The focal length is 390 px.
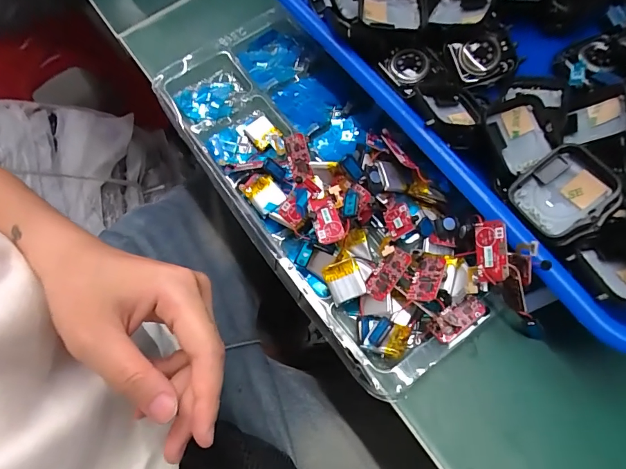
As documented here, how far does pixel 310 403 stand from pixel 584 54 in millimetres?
358

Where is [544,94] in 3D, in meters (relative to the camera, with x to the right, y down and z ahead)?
(0.132, -0.080, 0.221)

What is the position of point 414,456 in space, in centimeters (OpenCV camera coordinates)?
(9.4, 20.5, 35.2)

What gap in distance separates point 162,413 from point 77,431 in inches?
2.19

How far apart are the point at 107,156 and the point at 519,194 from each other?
2.619 feet

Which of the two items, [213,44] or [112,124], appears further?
[112,124]

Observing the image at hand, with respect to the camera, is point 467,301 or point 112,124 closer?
point 467,301

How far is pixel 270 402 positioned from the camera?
38.0cm

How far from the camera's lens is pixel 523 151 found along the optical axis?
0.202 m

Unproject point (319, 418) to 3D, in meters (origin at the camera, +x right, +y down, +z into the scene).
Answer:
(0.007, 0.179, 0.377)

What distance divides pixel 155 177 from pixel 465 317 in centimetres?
83.7

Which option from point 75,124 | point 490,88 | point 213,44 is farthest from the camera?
point 75,124

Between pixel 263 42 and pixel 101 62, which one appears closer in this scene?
pixel 263 42

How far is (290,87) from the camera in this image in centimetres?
27.4

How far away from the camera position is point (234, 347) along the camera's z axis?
39.8cm

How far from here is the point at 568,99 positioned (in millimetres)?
219

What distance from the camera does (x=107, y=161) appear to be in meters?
0.802

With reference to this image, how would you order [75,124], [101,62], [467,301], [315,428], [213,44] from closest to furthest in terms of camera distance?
[467,301] → [213,44] → [315,428] → [75,124] → [101,62]

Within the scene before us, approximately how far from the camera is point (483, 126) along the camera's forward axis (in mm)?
202

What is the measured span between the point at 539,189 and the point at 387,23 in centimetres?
12.5

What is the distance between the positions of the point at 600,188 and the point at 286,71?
0.682ft

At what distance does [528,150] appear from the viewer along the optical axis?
20.2 cm

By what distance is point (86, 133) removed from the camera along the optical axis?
0.776m
